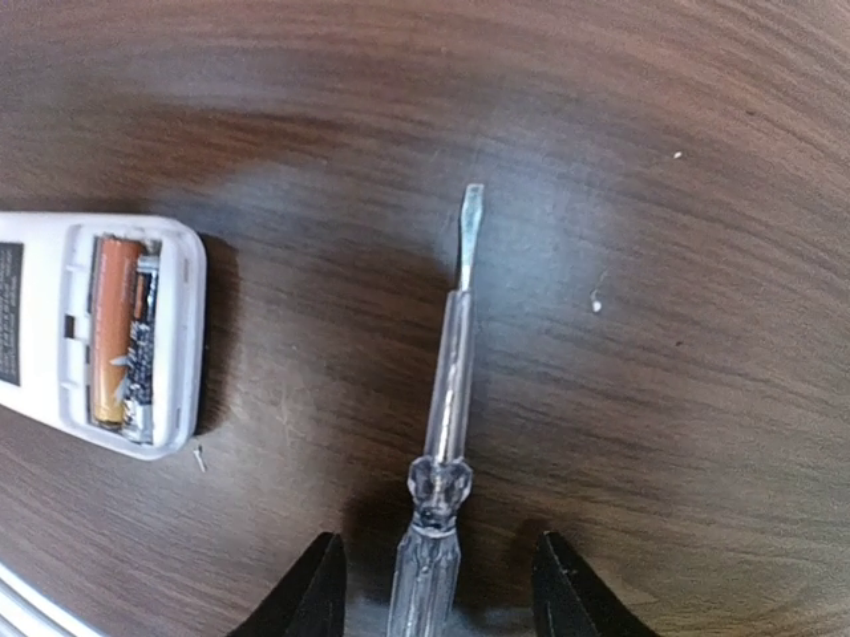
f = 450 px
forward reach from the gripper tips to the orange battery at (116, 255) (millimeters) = 19
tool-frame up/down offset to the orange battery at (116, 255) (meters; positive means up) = 0.066
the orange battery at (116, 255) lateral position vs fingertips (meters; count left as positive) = 0.072
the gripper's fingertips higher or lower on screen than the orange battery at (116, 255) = lower
